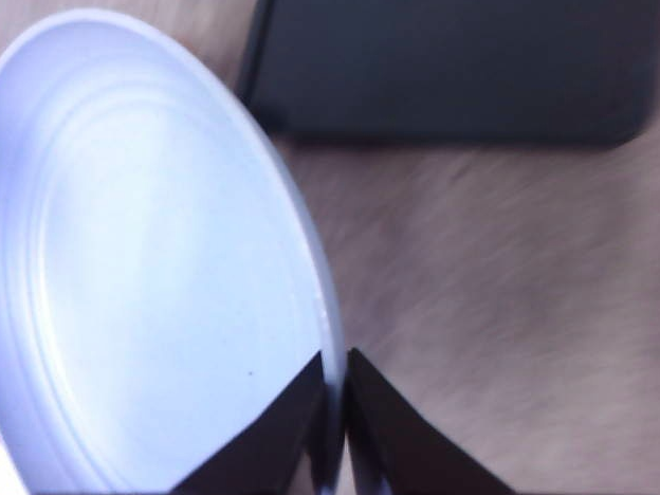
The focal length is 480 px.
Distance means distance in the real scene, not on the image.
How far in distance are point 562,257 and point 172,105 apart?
0.176m

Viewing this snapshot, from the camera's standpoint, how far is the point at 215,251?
0.151 m

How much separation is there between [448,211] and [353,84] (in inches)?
4.12

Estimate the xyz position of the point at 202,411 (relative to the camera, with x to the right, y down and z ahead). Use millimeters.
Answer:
(-44, 56, 165)

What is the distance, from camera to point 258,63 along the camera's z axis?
13.58 inches

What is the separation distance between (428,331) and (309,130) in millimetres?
148

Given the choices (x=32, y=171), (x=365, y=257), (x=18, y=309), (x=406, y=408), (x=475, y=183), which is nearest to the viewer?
(x=406, y=408)

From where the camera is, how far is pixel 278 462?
0.072 metres

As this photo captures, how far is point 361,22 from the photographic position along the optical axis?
302mm

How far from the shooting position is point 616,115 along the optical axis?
0.691 ft

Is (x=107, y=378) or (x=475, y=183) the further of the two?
(x=475, y=183)

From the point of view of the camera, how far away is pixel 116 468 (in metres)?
0.194

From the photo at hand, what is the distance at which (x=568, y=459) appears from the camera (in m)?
0.202

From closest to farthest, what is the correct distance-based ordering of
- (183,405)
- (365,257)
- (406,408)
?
(406,408)
(183,405)
(365,257)

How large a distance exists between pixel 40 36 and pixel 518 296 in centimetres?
21.3

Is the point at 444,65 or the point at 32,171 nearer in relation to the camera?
the point at 32,171

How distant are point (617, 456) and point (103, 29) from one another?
0.240m

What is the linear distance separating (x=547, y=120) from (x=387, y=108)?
89 mm

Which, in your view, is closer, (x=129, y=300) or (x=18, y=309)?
(x=129, y=300)

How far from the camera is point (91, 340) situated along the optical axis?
20.1cm

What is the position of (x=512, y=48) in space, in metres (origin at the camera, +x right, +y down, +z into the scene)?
(0.093, -0.102, 0.244)

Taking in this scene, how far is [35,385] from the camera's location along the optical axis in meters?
0.214

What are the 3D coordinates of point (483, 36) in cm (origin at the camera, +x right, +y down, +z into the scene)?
(8.2, -11.2, 25.4)
